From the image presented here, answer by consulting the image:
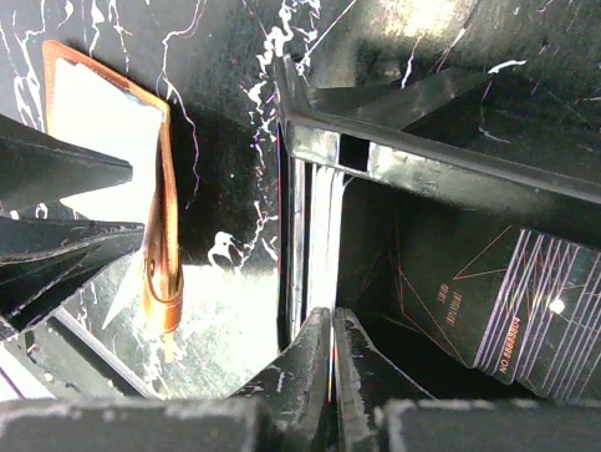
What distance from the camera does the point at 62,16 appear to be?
262 mm

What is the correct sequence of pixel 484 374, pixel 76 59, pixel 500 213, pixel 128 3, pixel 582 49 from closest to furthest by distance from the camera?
pixel 500 213 < pixel 582 49 < pixel 484 374 < pixel 128 3 < pixel 76 59

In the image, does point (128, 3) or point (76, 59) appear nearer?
point (128, 3)

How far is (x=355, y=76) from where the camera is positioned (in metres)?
0.179

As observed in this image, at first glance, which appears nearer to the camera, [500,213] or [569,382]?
[500,213]

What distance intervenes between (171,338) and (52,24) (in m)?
0.199

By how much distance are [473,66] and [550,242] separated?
0.061 metres

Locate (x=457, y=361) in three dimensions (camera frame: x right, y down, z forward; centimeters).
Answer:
(6.3, 5.4, 18.8)

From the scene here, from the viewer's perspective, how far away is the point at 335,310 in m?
0.141

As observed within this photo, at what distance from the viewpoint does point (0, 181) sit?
8.97 inches

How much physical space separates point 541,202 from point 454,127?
0.049 metres

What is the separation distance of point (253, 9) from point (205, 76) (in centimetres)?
4.1

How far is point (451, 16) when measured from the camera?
15.2 cm

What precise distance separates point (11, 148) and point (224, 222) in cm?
9.6

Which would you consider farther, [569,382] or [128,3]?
[128,3]

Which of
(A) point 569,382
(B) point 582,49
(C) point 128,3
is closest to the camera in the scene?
(B) point 582,49

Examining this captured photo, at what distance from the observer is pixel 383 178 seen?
9.6 centimetres

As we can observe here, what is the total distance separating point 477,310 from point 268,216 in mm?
107

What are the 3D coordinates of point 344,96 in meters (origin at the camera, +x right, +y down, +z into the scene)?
(0.012, -0.034, 0.130)

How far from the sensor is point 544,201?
0.080 meters

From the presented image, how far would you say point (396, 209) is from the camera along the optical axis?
0.179m

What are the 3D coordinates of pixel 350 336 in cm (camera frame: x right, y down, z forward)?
(1.2, 2.6, 11.2)

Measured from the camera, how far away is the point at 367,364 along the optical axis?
0.095 m
